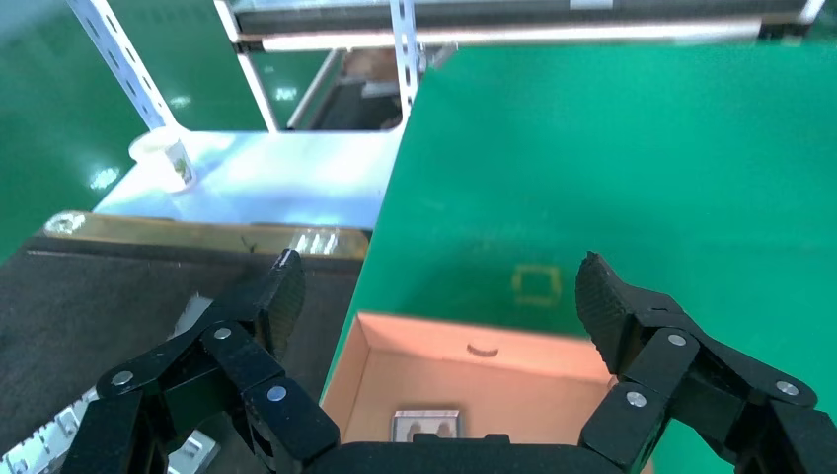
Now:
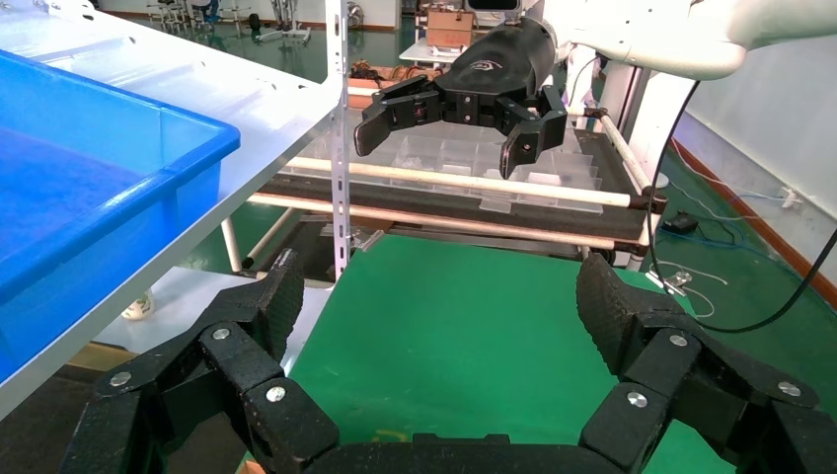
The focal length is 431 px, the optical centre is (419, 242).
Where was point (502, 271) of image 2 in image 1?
[629, 64]
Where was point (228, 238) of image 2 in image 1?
[260, 101]
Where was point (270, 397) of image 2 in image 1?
on the gripper
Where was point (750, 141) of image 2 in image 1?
out of view
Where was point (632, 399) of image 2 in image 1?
on the gripper
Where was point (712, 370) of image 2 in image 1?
on the gripper
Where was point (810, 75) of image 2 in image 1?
out of view
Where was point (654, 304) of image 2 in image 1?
on the gripper
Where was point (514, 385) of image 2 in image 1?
[690, 194]
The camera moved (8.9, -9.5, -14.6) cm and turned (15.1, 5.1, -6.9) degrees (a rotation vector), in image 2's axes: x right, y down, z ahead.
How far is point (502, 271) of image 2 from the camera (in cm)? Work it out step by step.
Same point in image 1: (629, 64)
Lens distortion: small
Without the rotation = (629, 64) rotated by (-15.1, -5.1, 6.9) degrees = (584, 212)
Parallax in x = 584 - 502 = 82 px
Pixels from centre = 584 - 419 = 165 px
Depth = (focal length * move right - pixels from centre * move ahead) / parallax = (431 * 8.9 - 165 * (-14.6)) / 82 = (3835.9 - (-2409)) / 82 = 6244.9 / 82 = 76.2 cm
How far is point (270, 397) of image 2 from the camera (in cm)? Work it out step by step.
Same point in image 1: it moves with the camera, so can't triangulate
Estimated depth ≈ 8.7 cm
